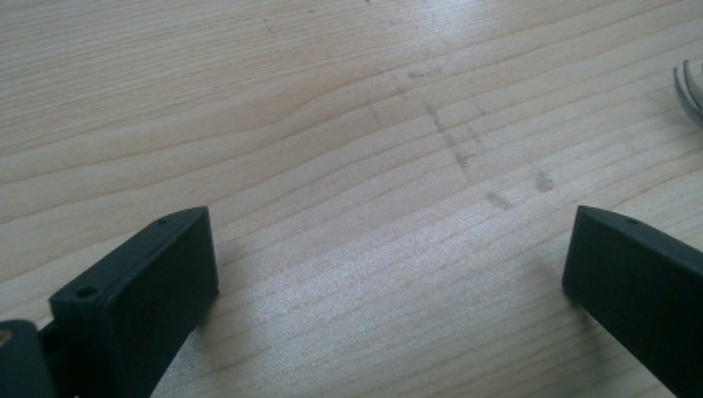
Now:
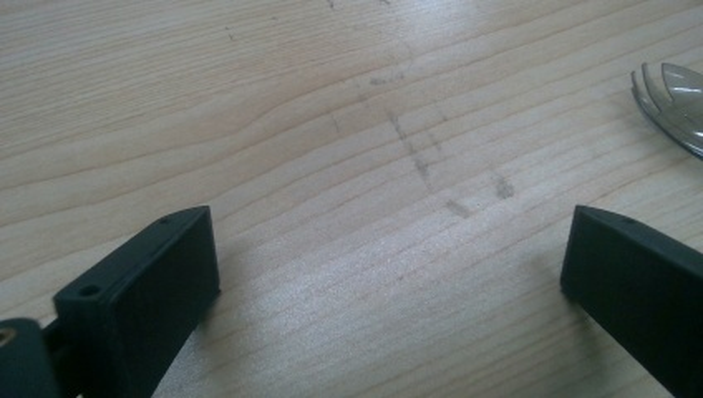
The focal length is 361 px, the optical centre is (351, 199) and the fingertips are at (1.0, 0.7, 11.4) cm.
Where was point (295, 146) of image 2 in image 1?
[336, 136]
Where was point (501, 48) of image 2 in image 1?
[537, 45]
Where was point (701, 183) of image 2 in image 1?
out of view
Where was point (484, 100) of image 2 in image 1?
[523, 95]
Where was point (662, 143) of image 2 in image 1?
out of view
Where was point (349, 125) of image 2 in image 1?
[388, 116]
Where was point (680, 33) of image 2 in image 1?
out of view
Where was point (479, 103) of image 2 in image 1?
[518, 98]
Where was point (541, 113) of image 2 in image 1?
[579, 109]
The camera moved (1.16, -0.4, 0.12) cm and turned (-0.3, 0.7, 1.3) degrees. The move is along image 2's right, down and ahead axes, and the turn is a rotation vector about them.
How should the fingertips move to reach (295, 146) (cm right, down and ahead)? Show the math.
Same point in image 1: (336, 136)
Lens distortion: small
Without the rotation = (336, 136) rotated by (0.3, -0.7, -1.3) degrees = (330, 134)
Disparity in x = 330 - 295 = 35 px
Pixels from centre = 330 - 351 = -21 px
Depth = (focal length · move right - pixels from centre · move ahead) / disparity = (361 · 1.16 - (-21) · 0.12) / 35 = (418.76 - (-2.52)) / 35 = 421.28 / 35 = 12.0 cm
Right of the camera = (x - centre x) · depth / focal length = (295 - 351) · 12.0 / 361 = -1.9 cm
Down from the camera = (y - centre y) · depth / focal length = (146 - 199) · 12.0 / 361 = -1.8 cm
Offset = (right, down, depth) - fingertips = (-1.9, -1.8, 12.0) - (1.0, 0.7, 11.4) = (-2.9, -2.5, 0.6) cm
If I closed now, would that point be between the fingertips? no
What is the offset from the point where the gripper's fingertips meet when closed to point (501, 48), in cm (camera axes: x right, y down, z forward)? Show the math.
Same point in image 1: (537, 45)
Lens distortion: small
Without the rotation = (537, 45) rotated by (0.3, -0.7, -1.3) degrees = (528, 40)
Disparity in x = 528 - 501 = 27 px
Pixels from centre = 528 - 351 = 177 px
Depth = (focal length · move right - pixels from centre · move ahead) / disparity = (361 · 1.16 - 177 · 0.12) / 27 = (418.76 - 21.24) / 27 = 397.52 / 27 = 14.7 cm
Right of the camera = (x - centre x) · depth / focal length = (501 - 351) · 14.7 / 361 = 6.1 cm
Down from the camera = (y - centre y) · depth / focal length = (48 - 199) · 14.7 / 361 = -6.1 cm
Offset = (right, down, depth) - fingertips = (6.1, -6.1, 14.7) - (1.0, 0.7, 11.4) = (5.1, -6.8, 3.3) cm
If I closed now, would that point be between the fingertips? no
